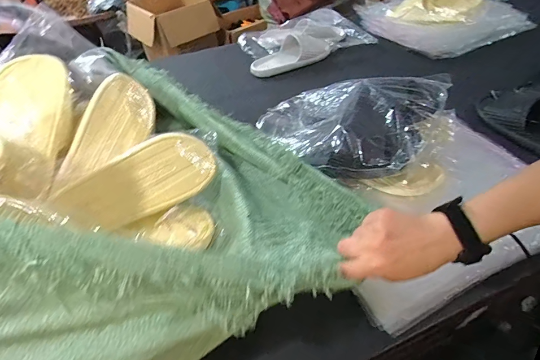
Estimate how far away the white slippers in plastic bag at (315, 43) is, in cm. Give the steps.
Opposite edges: (250, 72), (369, 33)
Real size ≈ 38.8 cm
Size in pixels = sqrt((369 - 250)^2 + (72 - 33)^2) = 125 px
Focal length ≈ 340 px
Distance = focal length * real size / size in pixels = 340 * 38.8 / 125 = 105.5 cm
